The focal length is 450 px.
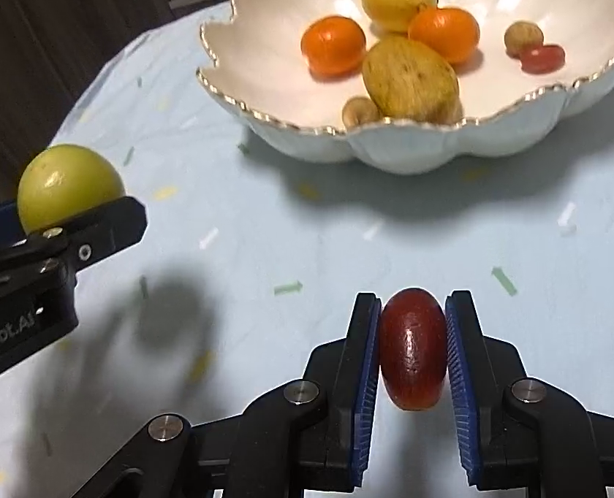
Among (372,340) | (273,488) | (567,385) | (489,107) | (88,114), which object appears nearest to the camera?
(273,488)

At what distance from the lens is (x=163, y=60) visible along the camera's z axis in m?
0.403

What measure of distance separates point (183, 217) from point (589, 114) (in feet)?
0.833

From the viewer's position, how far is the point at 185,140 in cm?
31.4

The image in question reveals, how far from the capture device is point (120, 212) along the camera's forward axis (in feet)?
0.530

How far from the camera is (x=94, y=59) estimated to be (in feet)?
2.804

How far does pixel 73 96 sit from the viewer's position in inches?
37.69

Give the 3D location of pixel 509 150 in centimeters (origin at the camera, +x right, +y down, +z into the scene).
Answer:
(9.2, -4.5, 18.9)

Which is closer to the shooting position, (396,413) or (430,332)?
(430,332)

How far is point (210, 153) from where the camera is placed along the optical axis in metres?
0.297

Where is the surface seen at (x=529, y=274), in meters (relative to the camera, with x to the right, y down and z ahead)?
(0.098, 0.013, 0.183)

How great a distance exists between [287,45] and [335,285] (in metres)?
0.201

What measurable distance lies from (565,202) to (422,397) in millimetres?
147

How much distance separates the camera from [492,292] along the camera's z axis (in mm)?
185

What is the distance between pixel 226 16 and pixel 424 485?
1.482 ft

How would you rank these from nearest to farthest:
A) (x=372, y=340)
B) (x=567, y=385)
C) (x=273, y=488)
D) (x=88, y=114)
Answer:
(x=273, y=488), (x=372, y=340), (x=567, y=385), (x=88, y=114)

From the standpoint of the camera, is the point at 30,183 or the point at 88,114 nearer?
the point at 30,183

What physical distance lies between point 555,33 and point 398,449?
28.1 cm

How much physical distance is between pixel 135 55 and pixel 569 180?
43.2 cm

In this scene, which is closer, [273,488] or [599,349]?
[273,488]

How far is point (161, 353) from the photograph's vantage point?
221 mm

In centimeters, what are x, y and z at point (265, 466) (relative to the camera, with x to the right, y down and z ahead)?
(-0.8, 3.3, 6.2)

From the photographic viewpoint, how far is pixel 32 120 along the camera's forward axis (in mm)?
854
